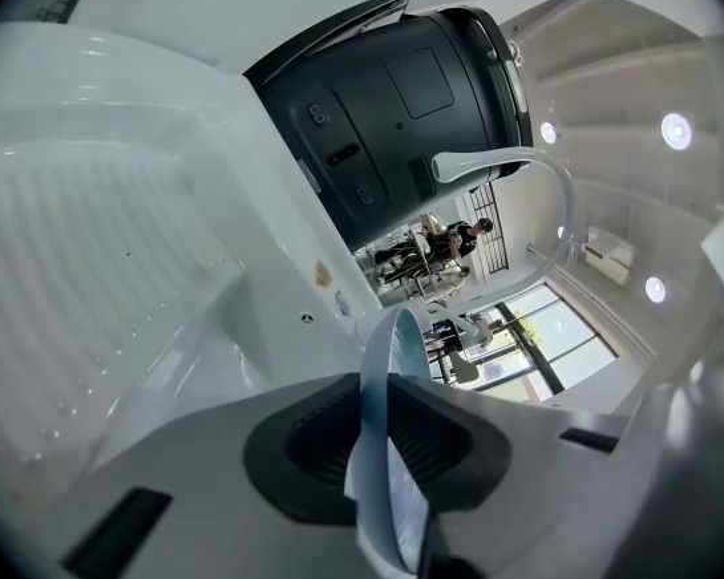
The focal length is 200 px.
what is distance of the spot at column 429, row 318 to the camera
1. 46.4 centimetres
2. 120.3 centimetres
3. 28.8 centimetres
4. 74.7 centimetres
3
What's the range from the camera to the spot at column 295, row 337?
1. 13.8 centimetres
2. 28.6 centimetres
2
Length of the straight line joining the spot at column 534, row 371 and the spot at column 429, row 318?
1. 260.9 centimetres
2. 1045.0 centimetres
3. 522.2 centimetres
3
